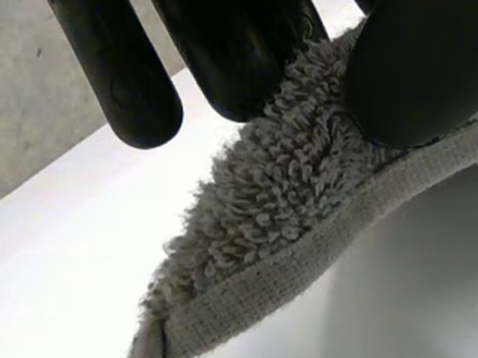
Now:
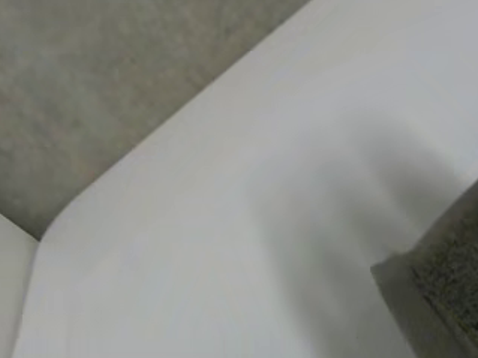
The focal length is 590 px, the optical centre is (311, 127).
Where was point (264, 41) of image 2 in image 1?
[64, 155]
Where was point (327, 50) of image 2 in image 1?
[117, 160]
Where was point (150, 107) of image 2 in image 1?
out of view
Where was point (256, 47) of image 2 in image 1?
[56, 160]
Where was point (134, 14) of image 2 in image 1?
out of view
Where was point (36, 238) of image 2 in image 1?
out of view
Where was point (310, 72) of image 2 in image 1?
[99, 180]
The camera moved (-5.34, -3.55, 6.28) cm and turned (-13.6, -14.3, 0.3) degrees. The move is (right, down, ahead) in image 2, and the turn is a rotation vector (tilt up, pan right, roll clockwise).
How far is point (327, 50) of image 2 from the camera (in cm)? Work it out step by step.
Same point in image 1: (117, 160)
Lens distortion: small
Without the rotation = (117, 160) rotated by (13.6, 14.3, -0.3) degrees = (270, 20)
Shift in x = 270 − 327 = -57 px
Pixels from centre = 270 − 311 = -41 px
Depth = (focal length × move right − pixels from centre × move ahead) ÷ shift = (590 × (-5.34) − (-41) × 6.28) ÷ (-57) = (-3150.6 − (-257.48)) ÷ (-57) = -2893.12 ÷ (-57) = 50.8 cm
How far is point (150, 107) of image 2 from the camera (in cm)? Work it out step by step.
Same point in image 1: out of view, so can't triangulate
Estimated depth ≈ 59.4 cm
